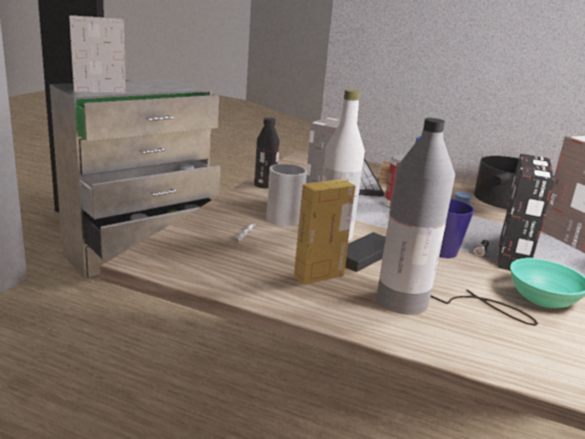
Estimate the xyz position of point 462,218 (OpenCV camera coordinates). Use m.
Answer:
(0.327, -0.003, 1.101)

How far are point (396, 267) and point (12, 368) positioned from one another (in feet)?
5.146

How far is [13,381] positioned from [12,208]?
0.755 metres

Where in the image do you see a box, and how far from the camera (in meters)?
(324, 230), 0.973 meters

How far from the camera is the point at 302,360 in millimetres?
2109

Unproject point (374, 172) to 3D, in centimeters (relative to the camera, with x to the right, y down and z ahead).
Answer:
(23.4, -13.4, 164.1)

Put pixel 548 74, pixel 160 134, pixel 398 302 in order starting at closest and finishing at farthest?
pixel 398 302 → pixel 548 74 → pixel 160 134

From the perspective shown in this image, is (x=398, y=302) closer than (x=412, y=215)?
No

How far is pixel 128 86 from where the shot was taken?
2.505 meters

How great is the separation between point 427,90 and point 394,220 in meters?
1.028

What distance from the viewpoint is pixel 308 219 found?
37.52 inches

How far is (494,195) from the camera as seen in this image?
1.447 meters

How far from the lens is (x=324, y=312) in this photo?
920 millimetres

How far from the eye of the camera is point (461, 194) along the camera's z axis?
143.3 centimetres

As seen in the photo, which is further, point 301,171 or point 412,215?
point 301,171

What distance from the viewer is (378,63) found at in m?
1.834

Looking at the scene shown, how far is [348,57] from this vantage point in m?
1.864

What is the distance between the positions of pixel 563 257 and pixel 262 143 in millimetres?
717
